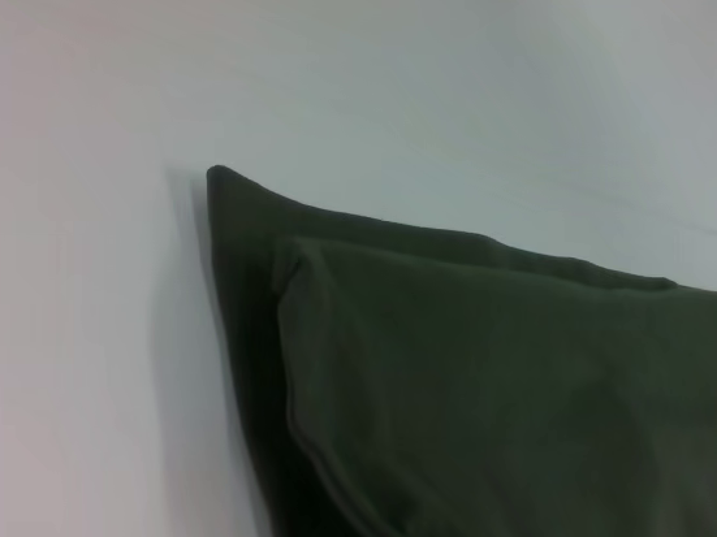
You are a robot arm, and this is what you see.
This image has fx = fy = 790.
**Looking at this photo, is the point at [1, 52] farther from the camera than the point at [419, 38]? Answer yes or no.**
No

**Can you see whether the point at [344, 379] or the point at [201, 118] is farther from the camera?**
Between the point at [344, 379] and the point at [201, 118], the one lying at greater depth is the point at [201, 118].

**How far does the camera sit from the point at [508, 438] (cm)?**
The range from the camera to the point at [508, 438] is 29.0 centimetres.

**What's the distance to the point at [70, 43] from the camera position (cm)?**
From the lens, the point at [70, 43] is about 30.8 centimetres away.

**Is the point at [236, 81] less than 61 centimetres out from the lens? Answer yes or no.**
Yes

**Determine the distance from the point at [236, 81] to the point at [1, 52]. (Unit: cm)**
Straight-line distance, the point at [236, 81] to the point at [1, 52]: 9.6 centimetres.

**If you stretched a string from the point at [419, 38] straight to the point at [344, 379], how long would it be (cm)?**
The 3D distance between the point at [419, 38] and the point at [344, 379] comes to 27.5 centimetres.

